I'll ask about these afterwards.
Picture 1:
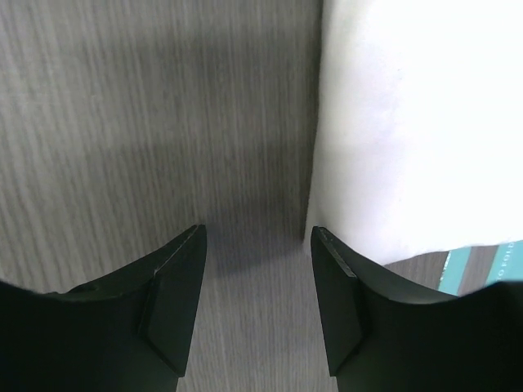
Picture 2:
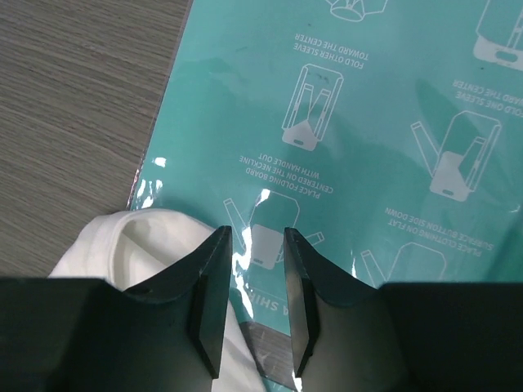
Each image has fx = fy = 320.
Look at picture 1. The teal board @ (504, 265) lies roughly twenty-two centimetres from the fingertips.
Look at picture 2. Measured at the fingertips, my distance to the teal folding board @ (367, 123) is eight centimetres.
